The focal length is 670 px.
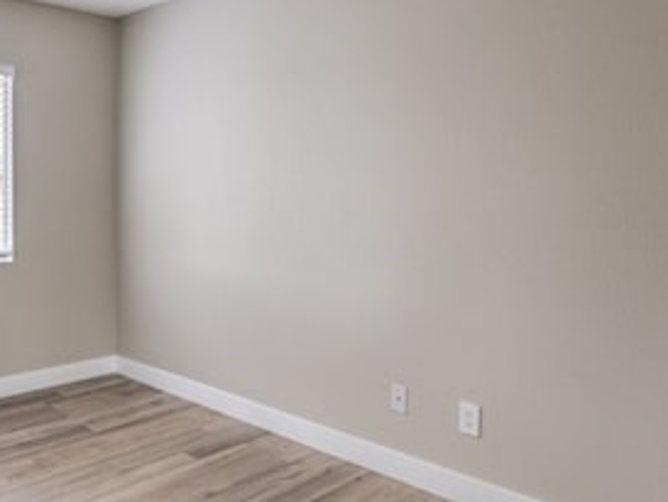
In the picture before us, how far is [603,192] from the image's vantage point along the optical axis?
2.58 meters

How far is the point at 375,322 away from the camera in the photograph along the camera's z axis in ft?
10.4

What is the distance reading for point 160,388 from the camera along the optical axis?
13.4 feet

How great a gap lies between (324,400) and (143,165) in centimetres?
183

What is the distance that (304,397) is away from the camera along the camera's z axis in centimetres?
344

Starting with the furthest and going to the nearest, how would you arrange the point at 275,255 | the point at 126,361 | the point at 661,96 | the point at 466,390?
the point at 126,361, the point at 275,255, the point at 466,390, the point at 661,96

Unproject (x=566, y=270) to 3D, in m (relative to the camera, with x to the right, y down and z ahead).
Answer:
(0.78, 0.05, 2.68)

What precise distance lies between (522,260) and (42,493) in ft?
6.88

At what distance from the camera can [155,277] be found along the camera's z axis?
13.4 ft

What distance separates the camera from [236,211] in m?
3.64

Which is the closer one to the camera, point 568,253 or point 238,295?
point 568,253

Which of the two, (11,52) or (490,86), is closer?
(490,86)

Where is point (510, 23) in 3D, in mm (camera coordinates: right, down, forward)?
(636, -874, 2703)

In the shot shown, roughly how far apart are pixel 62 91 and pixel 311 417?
2.41 m

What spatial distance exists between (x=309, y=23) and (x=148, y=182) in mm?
1498

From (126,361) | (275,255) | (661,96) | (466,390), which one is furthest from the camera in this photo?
(126,361)

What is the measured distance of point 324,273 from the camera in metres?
3.31

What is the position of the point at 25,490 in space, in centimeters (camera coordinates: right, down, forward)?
(-127, 99, 265)

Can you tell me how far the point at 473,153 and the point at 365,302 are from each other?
82 centimetres

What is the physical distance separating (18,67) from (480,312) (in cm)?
282

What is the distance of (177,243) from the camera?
13.0ft

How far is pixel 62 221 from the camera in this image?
3951 mm

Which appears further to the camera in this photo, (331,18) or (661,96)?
(331,18)
